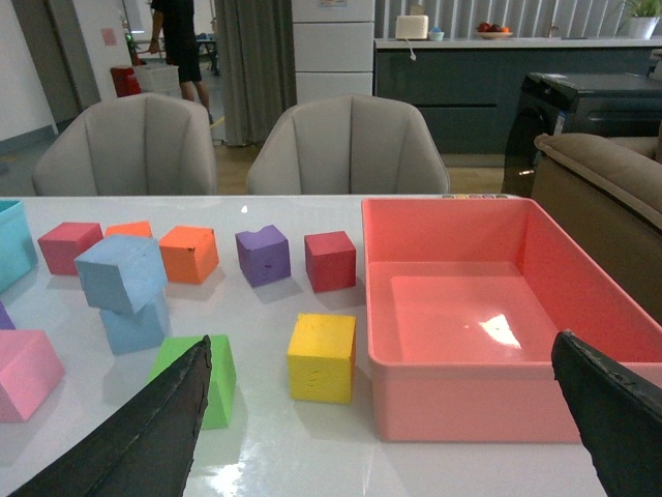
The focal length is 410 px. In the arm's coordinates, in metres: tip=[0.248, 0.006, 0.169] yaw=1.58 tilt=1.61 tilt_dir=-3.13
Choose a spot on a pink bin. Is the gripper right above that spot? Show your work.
Pink bin: at (456, 379)
Where the gripper would land: below the picture
Gap right in the picture ≈ 0.080 m
Gap up in the picture ≈ 0.154 m
Picture right, in the arm's axes = (cos(yaw), sin(yaw)) = (cos(1.58), sin(1.58)) = (-0.009, 1.000)
Picture up, in the arm's axes = (-sin(yaw), cos(yaw)) = (-1.000, -0.009)
Move = gap right × picture right + gap up × picture up = 0.080 × (-0.009, 1.000) + 0.154 × (-1.000, -0.009) = (-0.155, 0.079) m
New position = tip + move = (0.248, 0.006) + (-0.155, 0.079) = (0.093, 0.085) m
Length of the move = √((-0.155)² + 0.079²) = 0.174 m
Lined up (within 0.02 m)? 0.174 ≥ 0.02, so no
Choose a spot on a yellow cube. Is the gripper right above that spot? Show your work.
Yellow cube: at (322, 357)
Where the gripper would land: below the picture
Gap right in the picture ≈ -0.024 m
Gap up in the picture ≈ 0.210 m
Picture right, in the arm's axes = (cos(yaw), sin(yaw)) = (cos(1.58), sin(1.58)) = (-0.009, 1.000)
Picture up, in the arm's axes = (-sin(yaw), cos(yaw)) = (-1.000, -0.009)
Move = gap right × picture right + gap up × picture up = -0.024 × (-0.009, 1.000) + 0.210 × (-1.000, -0.009) = (-0.210, -0.026) m
New position = tip + move = (0.248, 0.006) + (-0.210, -0.026) = (0.038, -0.020) m
Length of the move = √((-0.210)² + (-0.026)²) = 0.212 m
Lined up (within 0.02 m)? 0.212 ≥ 0.02, so no
